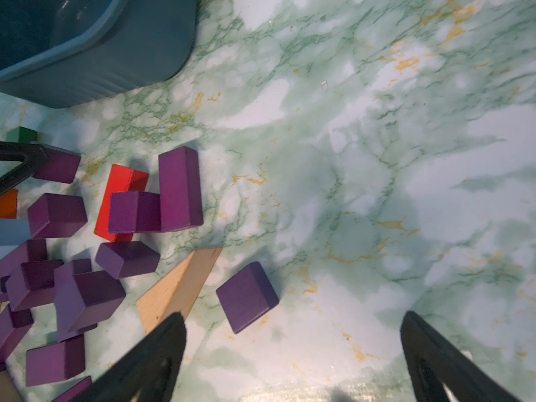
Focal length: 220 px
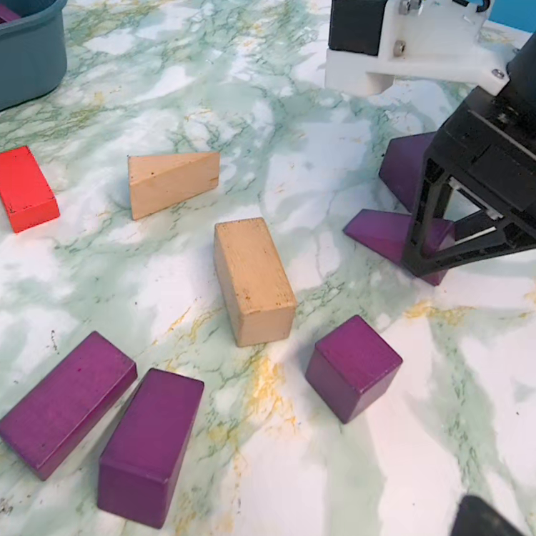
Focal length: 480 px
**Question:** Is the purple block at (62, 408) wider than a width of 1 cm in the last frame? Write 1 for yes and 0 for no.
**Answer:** 1

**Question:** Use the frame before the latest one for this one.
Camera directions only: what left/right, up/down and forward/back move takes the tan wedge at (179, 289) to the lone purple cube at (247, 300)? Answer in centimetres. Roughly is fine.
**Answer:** right: 4, then down: 0, then back: 0

